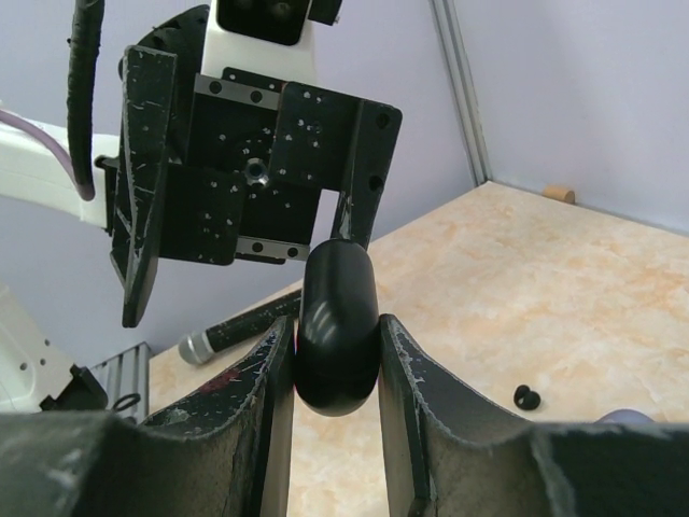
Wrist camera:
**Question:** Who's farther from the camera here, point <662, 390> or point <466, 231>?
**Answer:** point <466, 231>

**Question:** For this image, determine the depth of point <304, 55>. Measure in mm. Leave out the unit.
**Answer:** 237

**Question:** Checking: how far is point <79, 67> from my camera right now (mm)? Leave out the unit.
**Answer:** 174

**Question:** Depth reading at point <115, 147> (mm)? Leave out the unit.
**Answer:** 333

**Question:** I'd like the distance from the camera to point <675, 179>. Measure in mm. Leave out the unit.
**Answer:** 585

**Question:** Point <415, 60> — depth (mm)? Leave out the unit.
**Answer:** 848

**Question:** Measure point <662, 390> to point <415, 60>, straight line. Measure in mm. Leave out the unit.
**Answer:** 670

